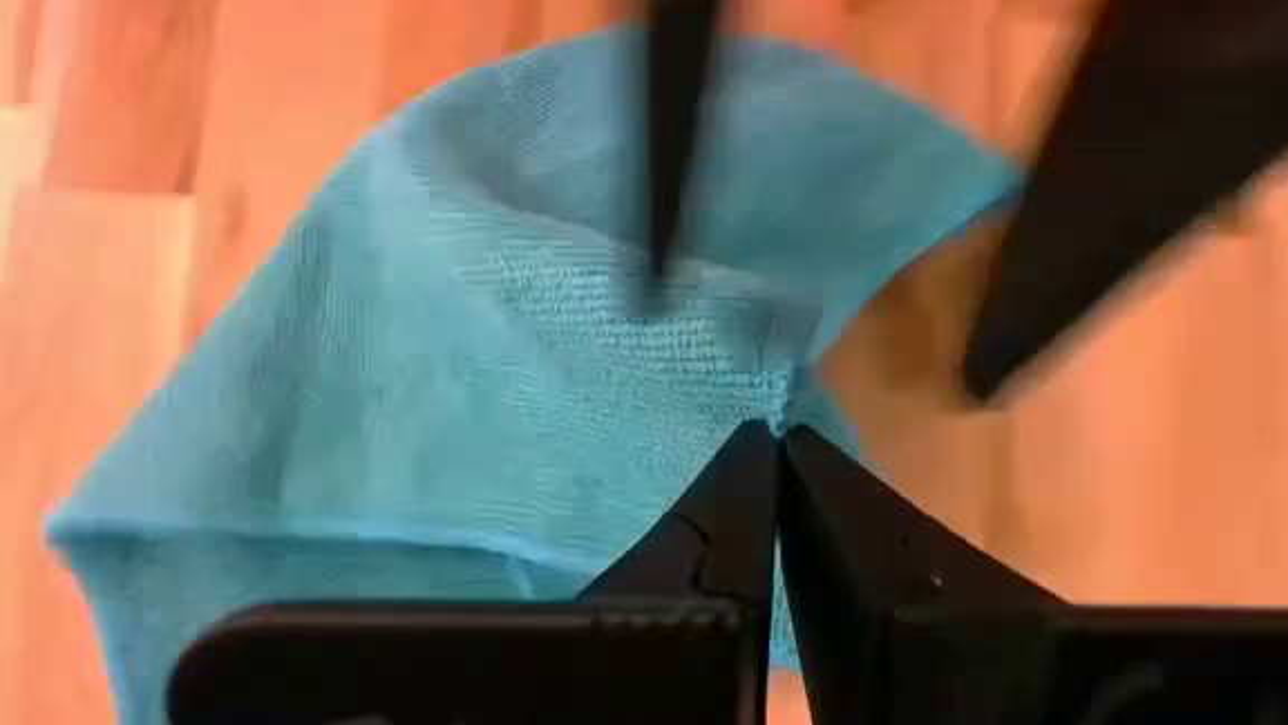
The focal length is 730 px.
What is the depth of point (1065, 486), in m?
0.204
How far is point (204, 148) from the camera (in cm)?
18.7
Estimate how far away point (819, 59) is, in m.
0.204
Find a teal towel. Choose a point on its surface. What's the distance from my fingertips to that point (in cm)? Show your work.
Where the fingertips would meet: pixel (788, 460), depth ≈ 11.0 cm
Teal towel: pixel (747, 381), depth ≈ 15.9 cm
Forward = object depth - fingertip depth = 15.9 - 11.0 = 4.9 cm
Right of the fingertips ≈ -0.4 cm
Down from the fingertips ≈ -0.9 cm
Distance = sqrt(forward^2 + right^2 + down^2) = sqrt(4.9^2 + (-0.4)^2 + (-0.9)^2) = 5.0 cm
